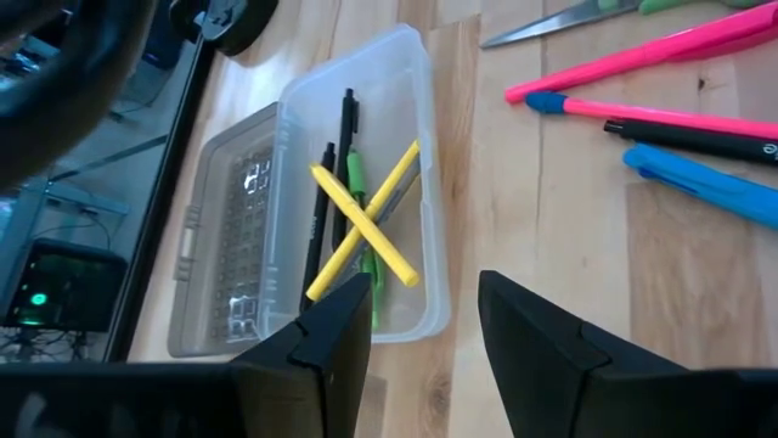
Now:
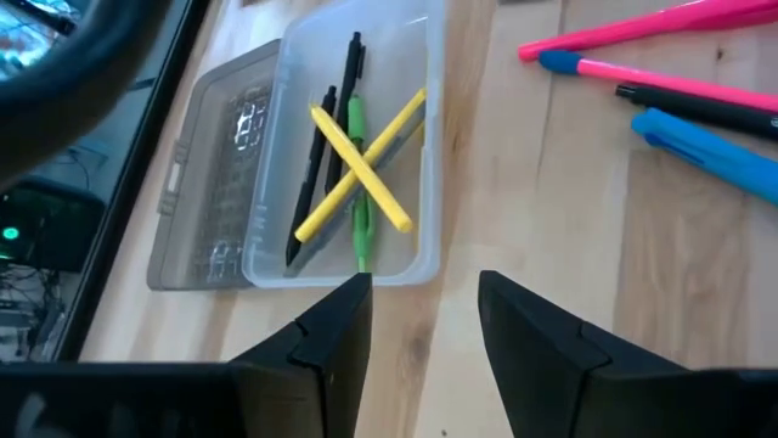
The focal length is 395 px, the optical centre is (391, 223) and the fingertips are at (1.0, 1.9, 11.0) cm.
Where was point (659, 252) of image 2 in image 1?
[668, 285]
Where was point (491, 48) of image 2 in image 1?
[478, 92]
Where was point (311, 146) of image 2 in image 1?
[315, 203]
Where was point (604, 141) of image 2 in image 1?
[598, 177]
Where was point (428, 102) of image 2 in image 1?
[422, 154]
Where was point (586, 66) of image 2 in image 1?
[572, 105]
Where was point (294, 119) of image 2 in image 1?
[296, 179]
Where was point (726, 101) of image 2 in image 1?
[713, 131]
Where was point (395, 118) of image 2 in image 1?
[393, 171]
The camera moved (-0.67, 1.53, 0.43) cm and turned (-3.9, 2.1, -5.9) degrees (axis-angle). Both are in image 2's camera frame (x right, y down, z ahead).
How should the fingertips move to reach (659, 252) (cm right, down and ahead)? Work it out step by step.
Match in image 1: (668, 285)
Lens distortion: small
Corrected for the turn = (668, 285) rotated by (3.9, -2.1, 5.9) degrees = (638, 283)
Parallax in y = 283 - 252 = 31 px
Pixels from centre = 283 - 223 = 60 px
Depth = (focal length · move down - pixels from centre · move ahead) / parallax = (395 · 1.53 - 60 · 0.43) / 31 = (604.35 - 25.8) / 31 = 578.55 / 31 = 18.7 cm
Right of the camera = (x - centre x) · depth / focal length = (659 - 391) · 18.7 / 395 = 12.7 cm
Down from the camera = (y - centre y) · depth / focal length = (252 - 223) · 18.7 / 395 = 1.4 cm
From the fingertips = (right, down, depth) - fingertips = (12.7, 1.4, 18.7) - (1.0, 1.9, 11.0) = (11.7, -0.5, 7.7) cm
Is that point where the fingertips would close? no
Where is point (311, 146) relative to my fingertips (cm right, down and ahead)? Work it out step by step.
Match in image 1: (315, 203)
Lens distortion: small
Corrected for the turn = (315, 203) rotated by (3.9, -2.1, 5.9) degrees = (303, 167)
Parallax in y = 167 - 146 = 21 px
Pixels from centre = 167 - 223 = -56 px
Depth = (focal length · move down - pixels from centre · move ahead) / parallax = (395 · 1.53 - (-56) · 0.43) / 21 = (604.35 - (-24.08)) / 21 = 628.43 / 21 = 29.9 cm
Right of the camera = (x - centre x) · depth / focal length = (311 - 391) · 29.9 / 395 = -6.1 cm
Down from the camera = (y - centre y) · depth / focal length = (146 - 223) · 29.9 / 395 = -5.8 cm
From the fingertips = (right, down, depth) - fingertips = (-6.1, -5.8, 29.9) - (1.0, 1.9, 11.0) = (-7.1, -7.7, 18.9) cm
Is that point where the fingertips would close? no
